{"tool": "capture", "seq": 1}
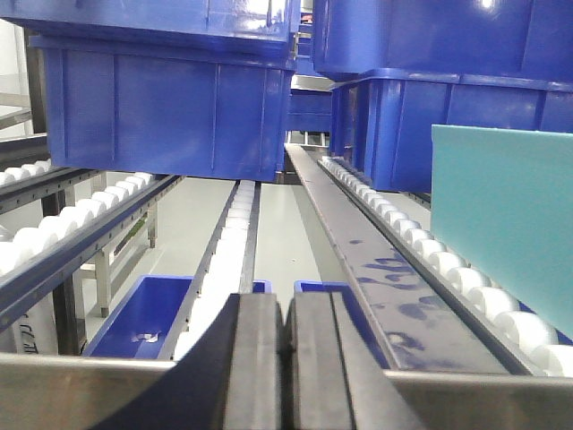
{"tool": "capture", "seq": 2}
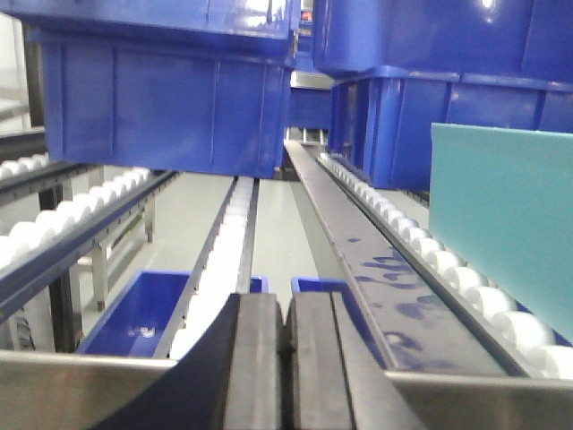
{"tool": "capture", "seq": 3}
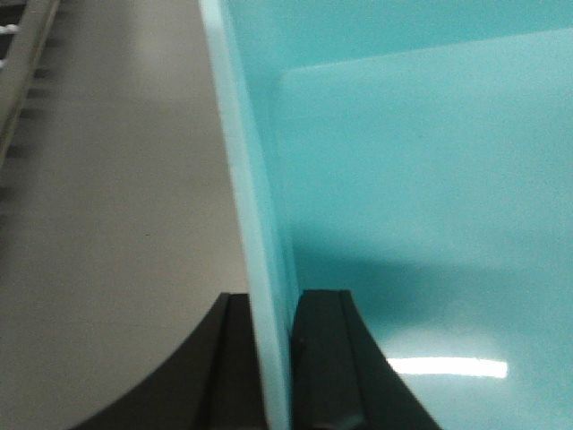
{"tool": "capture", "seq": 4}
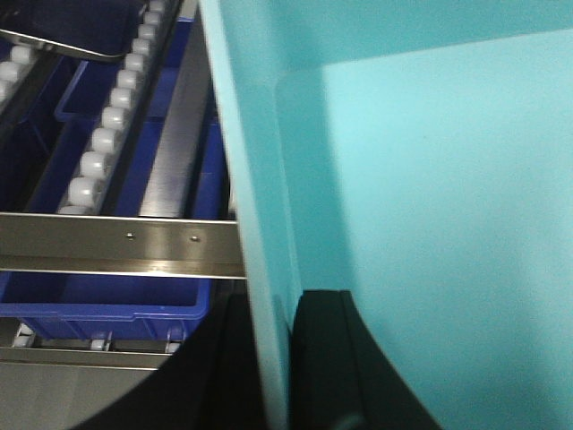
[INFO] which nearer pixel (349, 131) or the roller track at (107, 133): Pixel (349, 131).
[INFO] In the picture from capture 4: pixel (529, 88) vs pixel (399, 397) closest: Pixel (399, 397).
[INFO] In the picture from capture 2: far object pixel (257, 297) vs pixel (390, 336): Pixel (390, 336).
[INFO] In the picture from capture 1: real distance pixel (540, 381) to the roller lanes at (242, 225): 324 mm.
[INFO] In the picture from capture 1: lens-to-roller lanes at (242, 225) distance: 443 mm.
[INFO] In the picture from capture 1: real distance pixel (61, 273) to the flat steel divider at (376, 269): 245 mm.
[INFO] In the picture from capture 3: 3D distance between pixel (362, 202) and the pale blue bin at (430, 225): 28 mm.
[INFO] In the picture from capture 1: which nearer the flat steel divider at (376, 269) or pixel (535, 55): The flat steel divider at (376, 269).
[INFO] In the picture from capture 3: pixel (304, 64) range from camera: 184 mm.
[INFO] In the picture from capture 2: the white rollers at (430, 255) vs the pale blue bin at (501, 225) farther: The white rollers.
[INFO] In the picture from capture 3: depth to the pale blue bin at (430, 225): 173 mm.
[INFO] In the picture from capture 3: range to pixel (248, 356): 79 mm.
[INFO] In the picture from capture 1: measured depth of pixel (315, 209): 470 mm.
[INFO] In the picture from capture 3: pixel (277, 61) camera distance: 176 mm.
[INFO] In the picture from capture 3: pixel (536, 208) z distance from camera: 172 mm.
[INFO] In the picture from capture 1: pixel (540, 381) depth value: 142 mm.
